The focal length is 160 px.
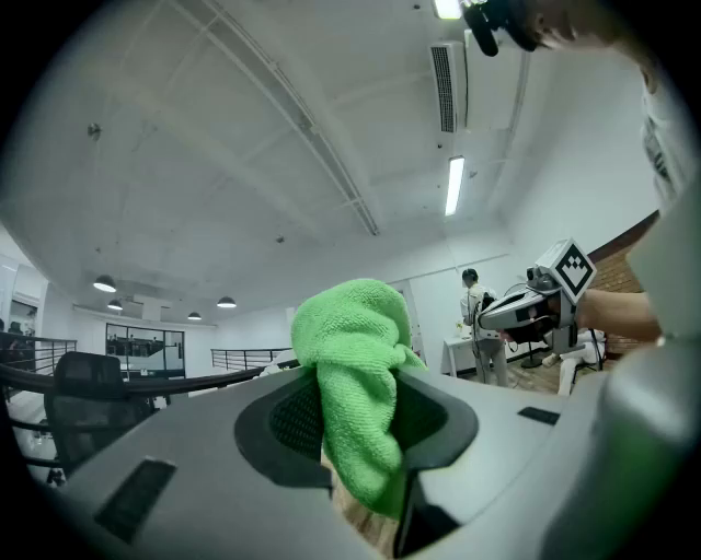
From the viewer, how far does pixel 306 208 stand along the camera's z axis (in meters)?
3.106

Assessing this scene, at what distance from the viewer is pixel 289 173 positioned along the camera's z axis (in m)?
2.290

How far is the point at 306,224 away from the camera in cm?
340.9

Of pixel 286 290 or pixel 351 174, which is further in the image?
pixel 286 290

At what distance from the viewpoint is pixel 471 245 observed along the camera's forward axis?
10.419 feet

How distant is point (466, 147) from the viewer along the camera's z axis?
1.787 m

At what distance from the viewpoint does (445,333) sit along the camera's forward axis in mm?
3096

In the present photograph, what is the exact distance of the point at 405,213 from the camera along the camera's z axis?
3491 millimetres

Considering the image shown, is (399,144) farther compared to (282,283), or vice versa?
(282,283)

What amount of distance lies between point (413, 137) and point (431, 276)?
2646 millimetres

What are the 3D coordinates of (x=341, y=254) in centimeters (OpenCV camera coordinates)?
(-27.1, -66.1, 421.2)

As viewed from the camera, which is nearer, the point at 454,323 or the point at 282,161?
the point at 282,161

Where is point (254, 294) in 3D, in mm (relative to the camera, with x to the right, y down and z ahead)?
(-3254, 501, 5075)

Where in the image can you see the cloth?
[356,361]

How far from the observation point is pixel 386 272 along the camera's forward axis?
12.294 feet

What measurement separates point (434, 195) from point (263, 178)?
3.169 meters

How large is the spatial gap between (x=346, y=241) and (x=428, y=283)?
227.1 centimetres

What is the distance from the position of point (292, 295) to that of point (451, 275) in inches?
160.42
